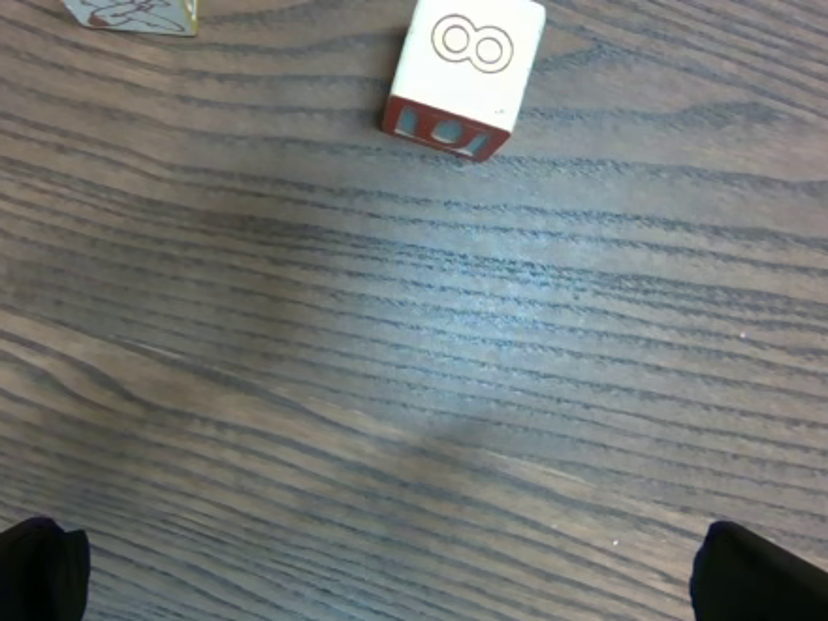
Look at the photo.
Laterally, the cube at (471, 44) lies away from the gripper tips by 2.5 centimetres right.
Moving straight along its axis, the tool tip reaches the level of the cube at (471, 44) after 8.7 centimetres.
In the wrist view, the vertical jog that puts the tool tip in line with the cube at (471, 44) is 7.2 centimetres up.
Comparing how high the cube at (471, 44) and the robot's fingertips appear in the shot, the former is higher.
